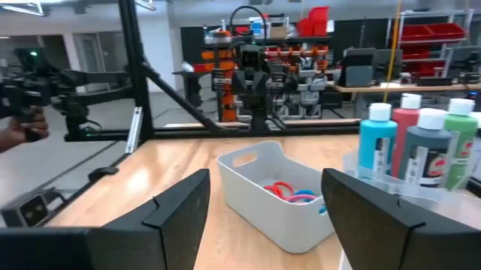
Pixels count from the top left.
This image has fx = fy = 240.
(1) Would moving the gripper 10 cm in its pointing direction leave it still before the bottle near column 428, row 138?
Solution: yes
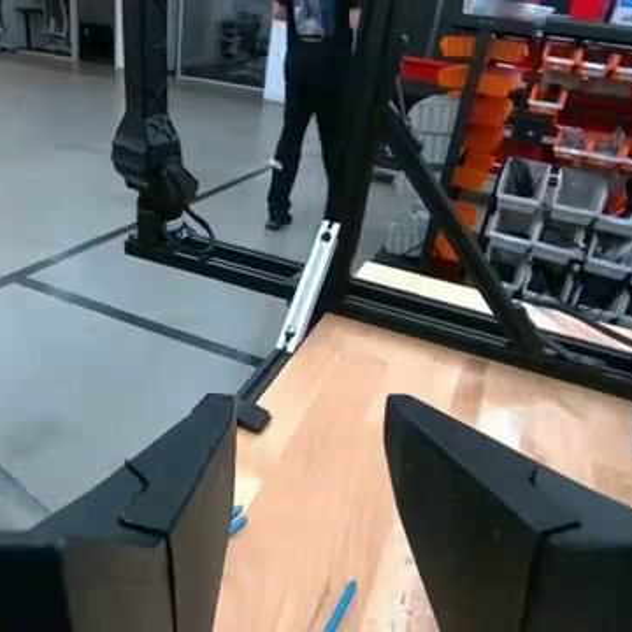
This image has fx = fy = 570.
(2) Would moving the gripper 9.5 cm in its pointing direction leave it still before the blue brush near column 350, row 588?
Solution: yes
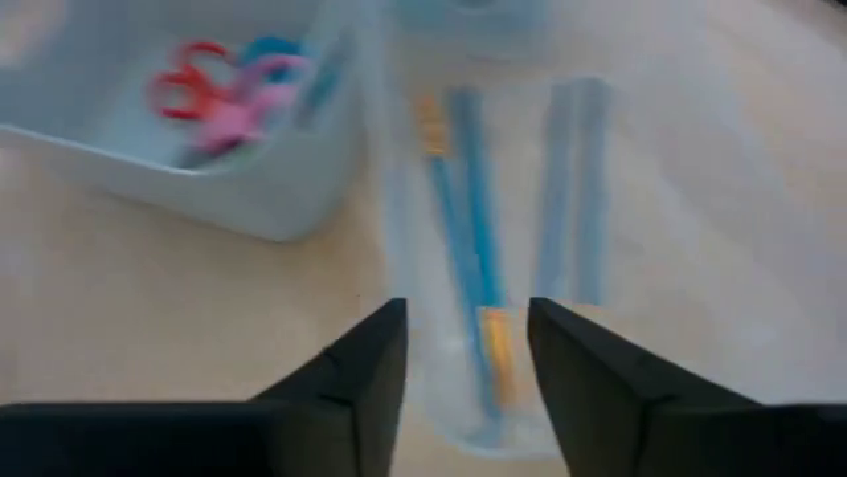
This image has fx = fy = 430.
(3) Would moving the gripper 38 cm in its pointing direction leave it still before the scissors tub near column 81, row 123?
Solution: no
